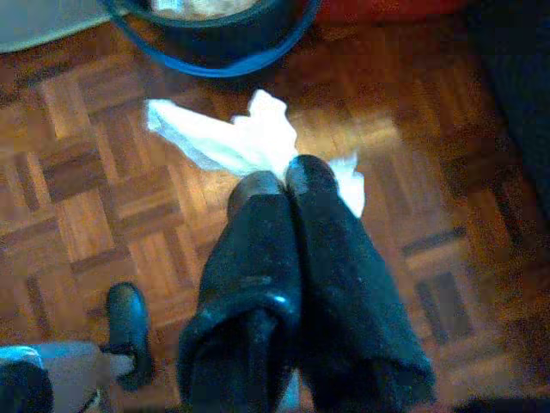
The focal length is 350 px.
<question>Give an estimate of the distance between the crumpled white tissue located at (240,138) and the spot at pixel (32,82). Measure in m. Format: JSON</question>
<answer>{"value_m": 0.785}</answer>
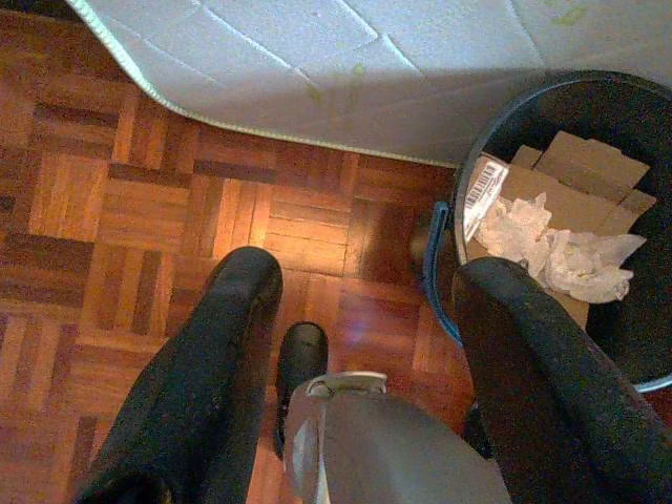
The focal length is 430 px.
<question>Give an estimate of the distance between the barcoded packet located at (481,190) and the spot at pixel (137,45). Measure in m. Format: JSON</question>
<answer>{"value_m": 0.381}</answer>
